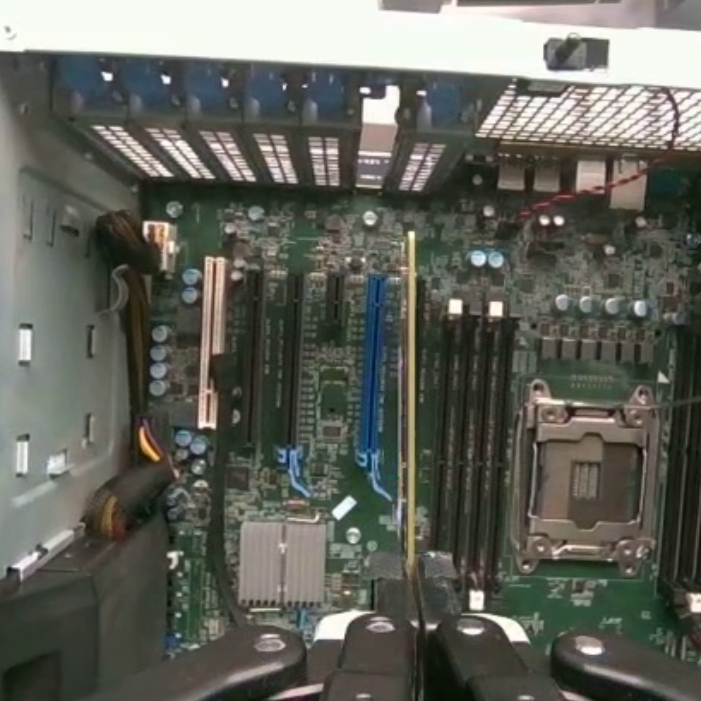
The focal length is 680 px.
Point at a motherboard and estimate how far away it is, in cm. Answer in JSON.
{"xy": [451, 372], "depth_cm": 35.2}
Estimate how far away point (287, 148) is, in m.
0.270
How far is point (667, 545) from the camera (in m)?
0.360
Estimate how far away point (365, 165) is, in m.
0.296
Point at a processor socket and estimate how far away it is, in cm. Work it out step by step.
Location: (583, 455)
Edge pixels: (580, 558), (587, 404)
Size in pixels = sqrt((587 - 580)**2 + (558 - 404)**2) = 154 px
Physical size ~ 8.2 cm
Distance = focal length * physical size / size in pixels = 680 * 8.2 / 154 = 36.2 cm
